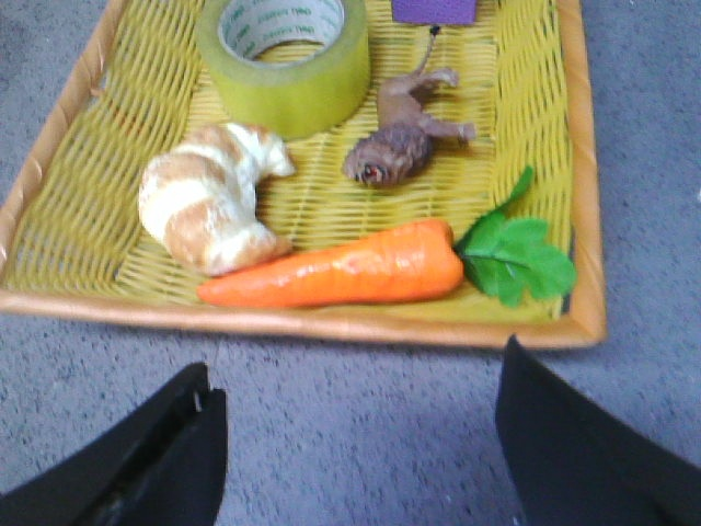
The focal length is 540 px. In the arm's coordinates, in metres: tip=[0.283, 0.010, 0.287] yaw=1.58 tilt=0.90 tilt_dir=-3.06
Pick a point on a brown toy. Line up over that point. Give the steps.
Brown toy: pixel (398, 150)
Going straight down, the gripper lands at: (393, 497)
Error right in the picture ≈ 0.015 m
Error up in the picture ≈ 0.178 m
Picture right, in the arm's axes = (cos(yaw), sin(yaw)) = (cos(1.58), sin(1.58)) = (-0.009, 1.000)
Picture up, in the arm's axes = (-sin(yaw), cos(yaw)) = (-1.000, -0.009)
Move = error right × picture right + error up × picture up = 0.015 × (-0.009, 1.000) + 0.178 × (-1.000, -0.009) = (-0.178, 0.013) m
Goal = tip + move = (0.283, 0.010) + (-0.178, 0.013) = (0.105, 0.023) m
Distance to move = √((-0.178)² + 0.013²) = 0.178 m
Lined up already (within 0.02 m)? 0.178 ≥ 0.02, so no
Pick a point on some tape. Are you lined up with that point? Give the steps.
Tape: pixel (302, 98)
Going straight down, the gripper lands at: (393, 497)
Error right in the picture ≈ -0.041 m
Error up in the picture ≈ 0.219 m
Picture right, in the arm's axes = (cos(yaw), sin(yaw)) = (cos(1.58), sin(1.58)) = (-0.009, 1.000)
Picture up, in the arm's axes = (-sin(yaw), cos(yaw)) = (-1.000, -0.009)
Move = error right × picture right + error up × picture up = -0.041 × (-0.009, 1.000) + 0.219 × (-1.000, -0.009) = (-0.219, -0.043) m
Goal = tip + move = (0.283, 0.010) + (-0.219, -0.043) = (0.064, -0.033) m
Distance to move = √((-0.219)² + (-0.043)²) = 0.223 m
Lined up (within 0.02 m)? 0.223 ≥ 0.02, so no
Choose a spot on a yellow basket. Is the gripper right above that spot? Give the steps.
Yellow basket: pixel (79, 258)
Going straight down, the gripper lands at: (393, 497)
Error right in the picture ≈ -0.163 m
Error up in the picture ≈ 0.119 m
Picture right, in the arm's axes = (cos(yaw), sin(yaw)) = (cos(1.58), sin(1.58)) = (-0.009, 1.000)
Picture up, in the arm's axes = (-sin(yaw), cos(yaw)) = (-1.000, -0.009)
Move = error right × picture right + error up × picture up = -0.163 × (-0.009, 1.000) + 0.119 × (-1.000, -0.009) = (-0.118, -0.164) m
Goal = tip + move = (0.283, 0.010) + (-0.118, -0.164) = (0.165, -0.154) m
Distance to move = √((-0.118)² + (-0.164)²) = 0.202 m
Lined up (within 0.02 m)? 0.202 ≥ 0.02, so no
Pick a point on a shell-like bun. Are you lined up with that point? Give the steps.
Shell-like bun: pixel (198, 186)
Going straight down, the gripper lands at: (393, 497)
Error right in the picture ≈ -0.092 m
Error up in the picture ≈ 0.145 m
Picture right, in the arm's axes = (cos(yaw), sin(yaw)) = (cos(1.58), sin(1.58)) = (-0.009, 1.000)
Picture up, in the arm's axes = (-sin(yaw), cos(yaw)) = (-1.000, -0.009)
Move = error right × picture right + error up × picture up = -0.092 × (-0.009, 1.000) + 0.145 × (-1.000, -0.009) = (-0.144, -0.093) m
Goal = tip + move = (0.283, 0.010) + (-0.144, -0.093) = (0.139, -0.083) m
Distance to move = √((-0.144)² + (-0.093)²) = 0.171 m
Lined up (within 0.02 m)? 0.171 ≥ 0.02, so no
